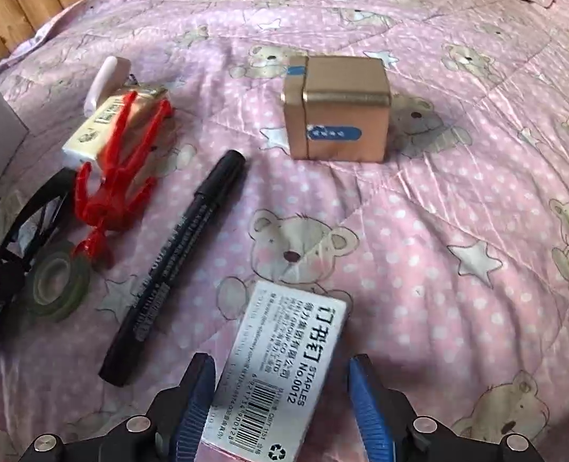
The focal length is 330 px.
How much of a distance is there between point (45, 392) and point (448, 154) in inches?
10.51

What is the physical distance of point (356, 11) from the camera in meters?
0.299

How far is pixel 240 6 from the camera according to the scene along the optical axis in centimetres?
34.9

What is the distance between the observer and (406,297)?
134 millimetres

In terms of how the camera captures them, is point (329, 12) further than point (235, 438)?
Yes

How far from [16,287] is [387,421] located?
20.0 centimetres

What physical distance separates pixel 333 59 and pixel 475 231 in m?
0.117

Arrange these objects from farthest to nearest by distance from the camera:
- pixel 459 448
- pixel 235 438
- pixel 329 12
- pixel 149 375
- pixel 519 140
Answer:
pixel 329 12 → pixel 519 140 → pixel 149 375 → pixel 235 438 → pixel 459 448

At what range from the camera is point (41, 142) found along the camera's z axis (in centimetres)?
25.2

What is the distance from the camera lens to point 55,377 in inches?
5.10

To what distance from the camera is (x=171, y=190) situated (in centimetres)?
18.4

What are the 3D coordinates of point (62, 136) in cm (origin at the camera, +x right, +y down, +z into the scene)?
(-20.4, -9.6, 24.6)

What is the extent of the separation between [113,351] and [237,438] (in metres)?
0.069

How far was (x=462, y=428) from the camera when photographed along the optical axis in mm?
100

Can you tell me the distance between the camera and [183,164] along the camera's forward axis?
0.194 metres

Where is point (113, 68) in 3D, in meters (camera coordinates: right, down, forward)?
(-0.137, -0.139, 0.219)

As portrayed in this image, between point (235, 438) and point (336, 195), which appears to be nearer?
point (235, 438)

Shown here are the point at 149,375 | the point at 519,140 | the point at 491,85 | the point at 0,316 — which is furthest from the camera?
the point at 491,85

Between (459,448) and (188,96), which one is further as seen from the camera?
(188,96)

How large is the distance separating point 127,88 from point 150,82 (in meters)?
0.050

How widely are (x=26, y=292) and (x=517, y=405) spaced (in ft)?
0.881

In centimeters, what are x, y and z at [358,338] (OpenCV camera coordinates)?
(3.1, 4.4, 12.8)

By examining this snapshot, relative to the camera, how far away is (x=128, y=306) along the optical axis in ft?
0.485
